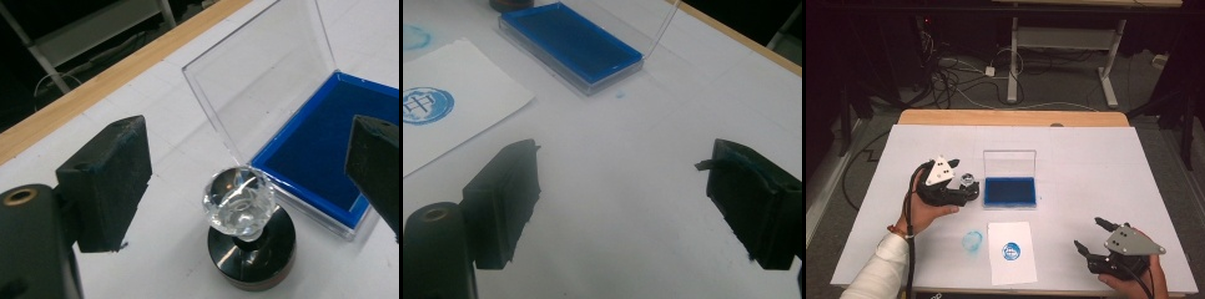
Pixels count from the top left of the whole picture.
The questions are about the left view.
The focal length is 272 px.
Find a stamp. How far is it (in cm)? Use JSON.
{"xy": [245, 218], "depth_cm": 12.2}
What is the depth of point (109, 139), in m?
0.084
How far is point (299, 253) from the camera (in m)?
0.171
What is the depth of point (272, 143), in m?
0.211
